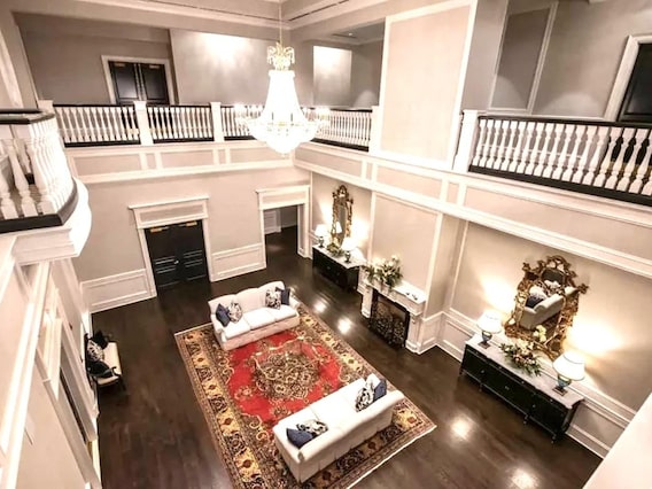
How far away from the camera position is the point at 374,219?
689 centimetres

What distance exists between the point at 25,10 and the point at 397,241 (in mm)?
7410

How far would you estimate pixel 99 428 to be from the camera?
487 cm

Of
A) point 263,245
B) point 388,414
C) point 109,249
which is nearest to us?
point 388,414

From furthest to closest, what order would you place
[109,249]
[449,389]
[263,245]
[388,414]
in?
[263,245] > [109,249] > [449,389] > [388,414]

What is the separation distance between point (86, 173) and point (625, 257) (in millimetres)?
8383

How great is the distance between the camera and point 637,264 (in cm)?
357

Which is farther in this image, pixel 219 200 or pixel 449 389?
pixel 219 200

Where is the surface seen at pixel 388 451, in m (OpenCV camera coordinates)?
(0.85, 2.83, 4.67)

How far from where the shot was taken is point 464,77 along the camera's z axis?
4706 mm

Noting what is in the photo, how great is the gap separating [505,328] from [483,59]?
408 cm

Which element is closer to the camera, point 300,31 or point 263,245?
point 300,31

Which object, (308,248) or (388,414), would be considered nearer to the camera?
(388,414)

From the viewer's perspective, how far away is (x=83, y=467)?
3.76 meters

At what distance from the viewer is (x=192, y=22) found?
680 cm

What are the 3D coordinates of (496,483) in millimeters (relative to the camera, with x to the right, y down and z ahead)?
(2137, 3001, 4308)

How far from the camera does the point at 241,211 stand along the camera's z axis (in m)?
8.64

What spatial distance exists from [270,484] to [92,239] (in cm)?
586

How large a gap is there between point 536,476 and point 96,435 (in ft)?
19.3

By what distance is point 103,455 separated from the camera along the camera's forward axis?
14.9ft

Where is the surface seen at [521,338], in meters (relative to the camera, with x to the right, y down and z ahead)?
(3.07, 1.47, 5.40)

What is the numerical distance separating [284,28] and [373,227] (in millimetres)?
5205

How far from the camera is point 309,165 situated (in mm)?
8370
